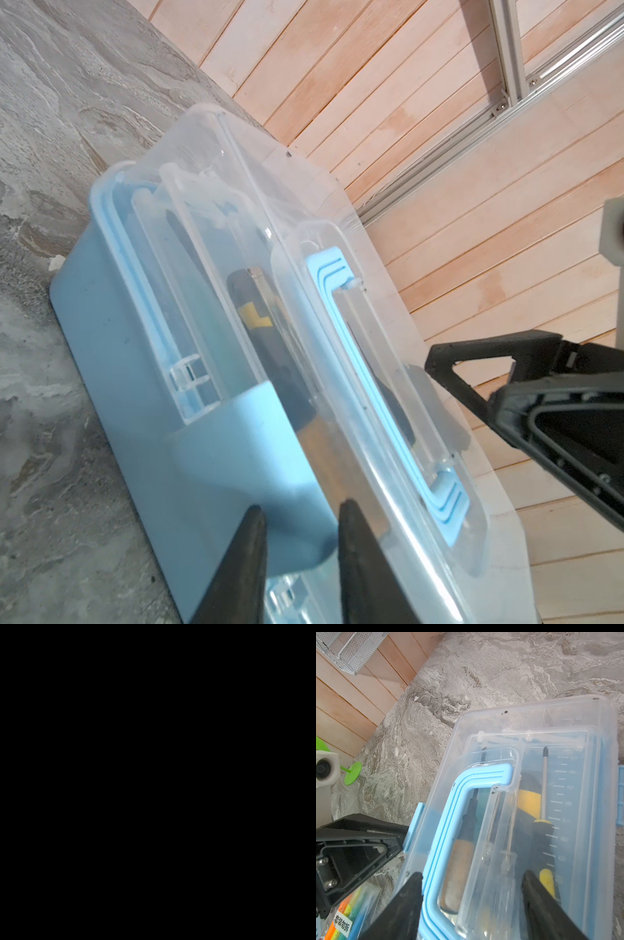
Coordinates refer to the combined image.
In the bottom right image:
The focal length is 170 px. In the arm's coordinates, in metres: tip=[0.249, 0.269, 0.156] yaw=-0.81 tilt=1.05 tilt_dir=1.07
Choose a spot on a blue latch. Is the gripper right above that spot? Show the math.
Blue latch: at (414, 823)
Where the gripper would land: (525, 881)
Offset right in the picture ≈ -0.082 m
Offset up in the picture ≈ 0.050 m
Picture right, in the arm's axes = (cos(yaw), sin(yaw)) = (cos(-0.81), sin(-0.81)) = (0.689, -0.724)
Picture up, in the arm's axes = (-sin(yaw), cos(yaw)) = (0.724, 0.689)
Move = offset right × picture right + offset up × picture up = -0.082 × (0.689, -0.724) + 0.050 × (0.724, 0.689) = (-0.020, 0.094) m
Target = tip + move = (0.249, 0.269) + (-0.020, 0.094) = (0.229, 0.363) m
Distance to move = √((-0.020)² + 0.094²) = 0.096 m
Lined up (within 0.02 m)? 0.096 ≥ 0.02, so no
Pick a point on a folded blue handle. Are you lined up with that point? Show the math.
Folded blue handle: at (450, 818)
Where the gripper would land: (525, 881)
Offset right in the picture ≈ -0.027 m
Offset up in the picture ≈ 0.042 m
Picture right, in the arm's axes = (cos(yaw), sin(yaw)) = (cos(-0.81), sin(-0.81)) = (0.689, -0.724)
Picture up, in the arm's axes = (-sin(yaw), cos(yaw)) = (0.724, 0.689)
Move = offset right × picture right + offset up × picture up = -0.027 × (0.689, -0.724) + 0.042 × (0.724, 0.689) = (0.012, 0.048) m
Target = tip + move = (0.249, 0.269) + (0.012, 0.048) = (0.261, 0.317) m
Distance to move = √(0.012² + 0.048²) = 0.049 m
Lined up (within 0.02 m)? 0.049 ≥ 0.02, so no
